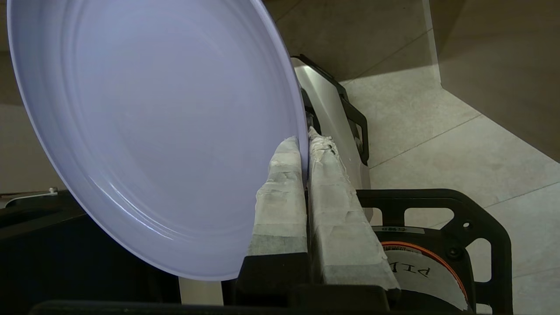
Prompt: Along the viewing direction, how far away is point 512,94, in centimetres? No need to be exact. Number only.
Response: 42

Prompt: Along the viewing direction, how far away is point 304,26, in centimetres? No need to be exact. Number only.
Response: 101

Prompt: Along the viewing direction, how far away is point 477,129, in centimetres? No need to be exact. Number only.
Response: 98

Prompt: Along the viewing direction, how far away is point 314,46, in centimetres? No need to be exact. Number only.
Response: 102

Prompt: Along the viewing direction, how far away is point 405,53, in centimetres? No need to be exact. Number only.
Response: 95

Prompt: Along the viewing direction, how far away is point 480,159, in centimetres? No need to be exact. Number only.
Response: 101

